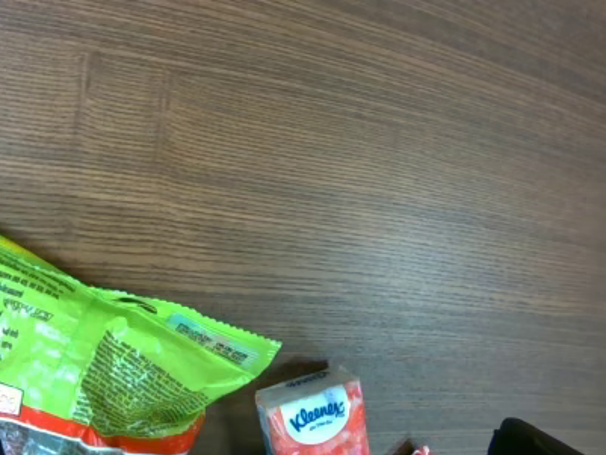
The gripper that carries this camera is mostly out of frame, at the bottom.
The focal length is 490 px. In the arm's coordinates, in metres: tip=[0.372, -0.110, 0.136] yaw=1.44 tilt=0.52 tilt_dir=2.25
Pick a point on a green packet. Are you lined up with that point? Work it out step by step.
Green packet: at (91, 363)
Going straight down, the gripper lands at: (146, 333)
Gap right in the picture ≈ -0.022 m
Gap up in the picture ≈ -0.009 m
Picture right, in the arm's axes = (cos(yaw), sin(yaw)) = (cos(1.44), sin(1.44)) = (0.130, 0.991)
Picture up, in the arm's axes = (-sin(yaw), cos(yaw)) = (-0.991, 0.130)
Move = gap right × picture right + gap up × picture up = -0.022 × (0.130, 0.991) + (-0.009) × (-0.991, 0.130) = (0.006, -0.023) m
New position = tip + move = (0.372, -0.110) + (0.006, -0.023) = (0.378, -0.133) m
Length of the move = √(0.006² + (-0.023)²) = 0.024 m
Lined up (within 0.02 m)? 0.024 ≥ 0.02, so no
